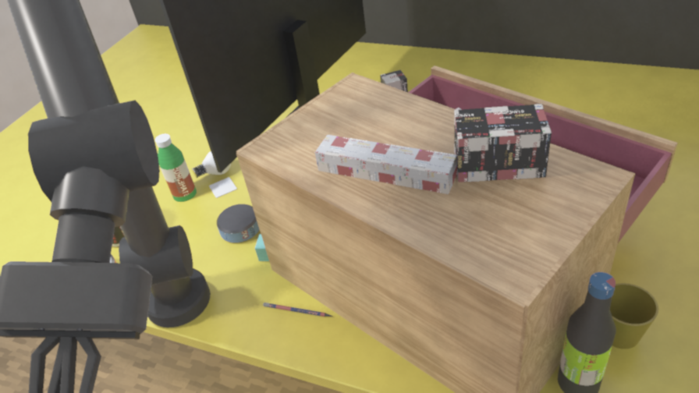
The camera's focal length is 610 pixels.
Question: Is it the bottle at (588, 338) or pixel (569, 18) that's farther from the camera?
1) the bottle at (588, 338) 2) pixel (569, 18)
Answer: 2) pixel (569, 18)

Question: Estimate, in the real 3D scene, the distance from the box at (502, 143) to the bottle at (588, 338).
1) 17.4 cm 2) 44.9 cm 3) 28.0 cm
Answer: 3) 28.0 cm

Question: How far is pixel (253, 42) from pixel (137, 242)?
1) 74.2 cm 2) 46.3 cm 3) 28.9 cm
Answer: 2) 46.3 cm

Question: Where along the depth axis is the box at (502, 143), counting from the camera?
1) 80.1 cm 2) 51.2 cm
Answer: 1) 80.1 cm

Question: Quick one: pixel (253, 42) nearer the lens than pixel (616, 238)?
1) No 2) Yes
Answer: 1) No

Question: What's the camera's distance to pixel (563, 388)?
1) 89.4 cm 2) 41.3 cm
Answer: 1) 89.4 cm

Question: How do pixel (485, 28) and pixel (455, 249) compare, which is closer to the camera?
1) pixel (455, 249) 2) pixel (485, 28)
Answer: 1) pixel (455, 249)

Question: How far away from the viewer does pixel (137, 242) sit?
1) 58.6 cm 2) 35.2 cm 3) 97.5 cm 4) 21.2 cm
Answer: 3) 97.5 cm

